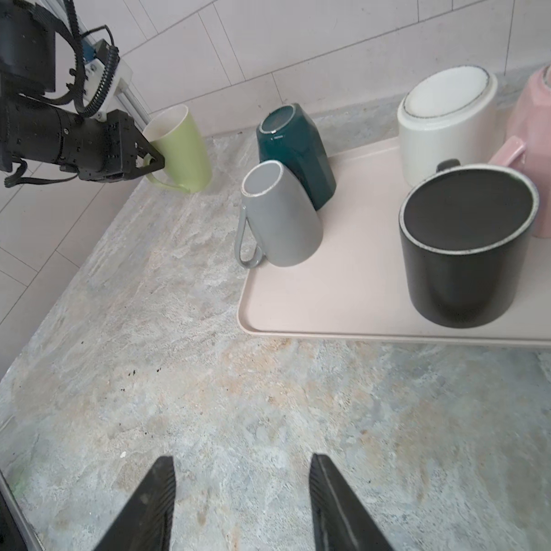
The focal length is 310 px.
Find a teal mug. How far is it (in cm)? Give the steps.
Pixel: (288, 138)
Opposite edges: (264, 118), (335, 188)
Apparent size = sqrt((335 - 264)^2 + (188 - 118)^2) = 100 px
Real size ≈ 12.7 cm
Distance from the camera = focal length * real size / apparent size = 310 * 12.7 / 100 = 39.4 cm
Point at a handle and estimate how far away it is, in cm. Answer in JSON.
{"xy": [254, 261], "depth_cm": 42.7}
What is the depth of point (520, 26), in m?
0.370
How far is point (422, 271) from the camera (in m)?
0.242
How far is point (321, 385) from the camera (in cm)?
31.3
